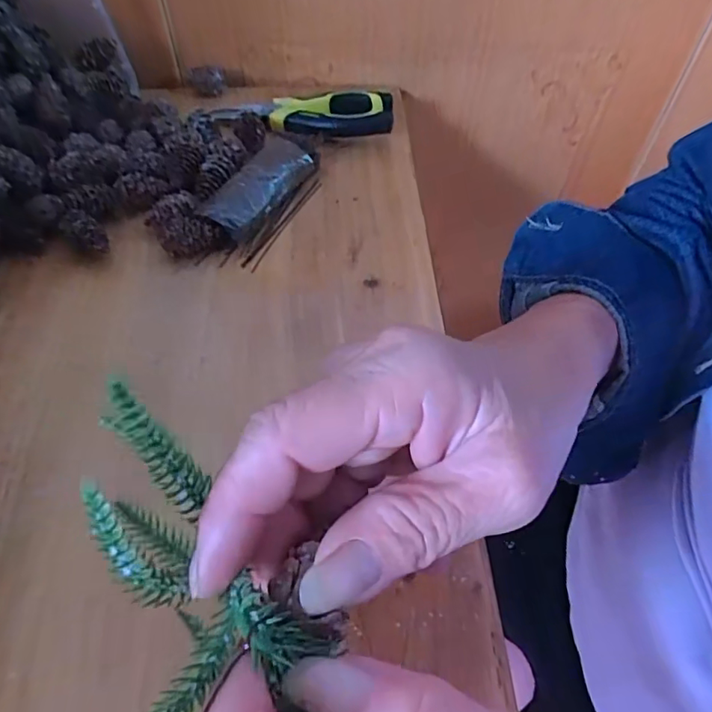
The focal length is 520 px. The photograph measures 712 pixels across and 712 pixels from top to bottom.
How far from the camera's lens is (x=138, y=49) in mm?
470

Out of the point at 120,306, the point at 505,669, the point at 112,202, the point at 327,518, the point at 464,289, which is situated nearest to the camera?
the point at 327,518

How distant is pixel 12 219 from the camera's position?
1.075 feet

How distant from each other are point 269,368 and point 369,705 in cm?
19.7

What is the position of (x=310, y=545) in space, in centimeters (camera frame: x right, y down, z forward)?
(-1.2, 5.0, 13.9)

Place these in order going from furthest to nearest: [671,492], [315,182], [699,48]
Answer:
1. [699,48]
2. [315,182]
3. [671,492]

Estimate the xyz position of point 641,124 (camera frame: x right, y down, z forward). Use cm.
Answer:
(27.2, -22.1, 49.9)

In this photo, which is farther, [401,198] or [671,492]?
[401,198]

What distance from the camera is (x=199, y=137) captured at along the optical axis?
0.382m

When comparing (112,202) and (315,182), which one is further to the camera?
(315,182)

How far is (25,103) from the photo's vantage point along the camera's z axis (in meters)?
0.374

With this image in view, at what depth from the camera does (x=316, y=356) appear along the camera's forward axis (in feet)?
0.946

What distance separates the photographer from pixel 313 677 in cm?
11.3

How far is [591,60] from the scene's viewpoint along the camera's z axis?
45.6 cm

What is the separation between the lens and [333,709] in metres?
0.107

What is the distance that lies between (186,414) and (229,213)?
13.4 cm

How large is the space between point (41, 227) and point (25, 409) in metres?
0.131

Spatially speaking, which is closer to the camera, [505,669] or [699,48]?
[505,669]

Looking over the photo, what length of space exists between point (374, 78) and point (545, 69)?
0.498 ft

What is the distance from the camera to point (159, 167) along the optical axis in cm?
36.4

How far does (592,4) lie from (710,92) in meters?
0.149

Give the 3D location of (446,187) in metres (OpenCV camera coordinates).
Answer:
(0.106, -0.197, 0.611)

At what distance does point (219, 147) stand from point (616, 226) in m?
0.268
